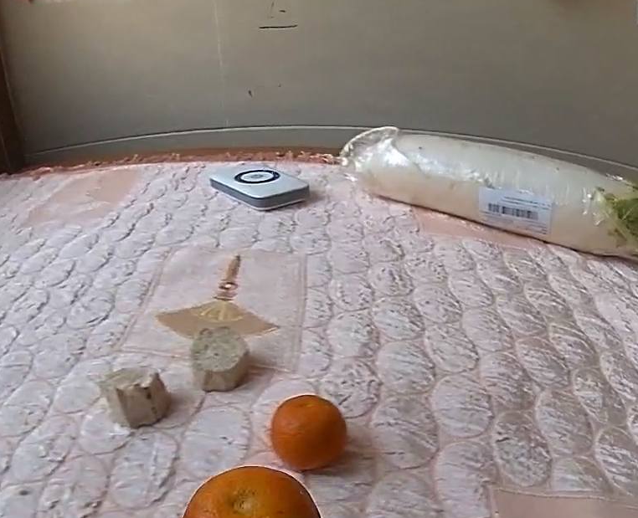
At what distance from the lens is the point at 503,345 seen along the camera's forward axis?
28.4cm

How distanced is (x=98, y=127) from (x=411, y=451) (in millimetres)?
771

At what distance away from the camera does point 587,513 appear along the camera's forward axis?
0.594ft

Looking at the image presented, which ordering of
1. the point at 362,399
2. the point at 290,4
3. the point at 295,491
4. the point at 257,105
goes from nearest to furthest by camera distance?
the point at 295,491, the point at 362,399, the point at 290,4, the point at 257,105

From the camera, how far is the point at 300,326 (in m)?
0.30

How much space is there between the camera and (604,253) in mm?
395

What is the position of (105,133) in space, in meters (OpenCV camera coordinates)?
(-0.340, -0.228, 0.800)

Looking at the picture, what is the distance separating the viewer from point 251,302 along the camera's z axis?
1.050 feet

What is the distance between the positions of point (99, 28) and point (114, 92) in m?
0.12

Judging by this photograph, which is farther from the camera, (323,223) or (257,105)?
(257,105)

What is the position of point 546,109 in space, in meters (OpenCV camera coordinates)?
(0.351, -0.253, 0.731)

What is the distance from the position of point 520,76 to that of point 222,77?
442mm

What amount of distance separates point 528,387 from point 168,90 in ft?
2.29

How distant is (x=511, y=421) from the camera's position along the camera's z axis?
0.756 ft

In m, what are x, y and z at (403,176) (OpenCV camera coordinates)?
(0.072, -0.072, 0.436)

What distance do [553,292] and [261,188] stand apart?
0.843ft

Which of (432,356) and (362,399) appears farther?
(432,356)

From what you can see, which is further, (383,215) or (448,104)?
(448,104)

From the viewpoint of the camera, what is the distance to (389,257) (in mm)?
376

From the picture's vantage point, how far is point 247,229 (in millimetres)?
418

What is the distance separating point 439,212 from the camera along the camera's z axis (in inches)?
17.77

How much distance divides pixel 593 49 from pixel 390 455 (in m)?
0.75

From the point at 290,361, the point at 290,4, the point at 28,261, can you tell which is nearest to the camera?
the point at 290,361
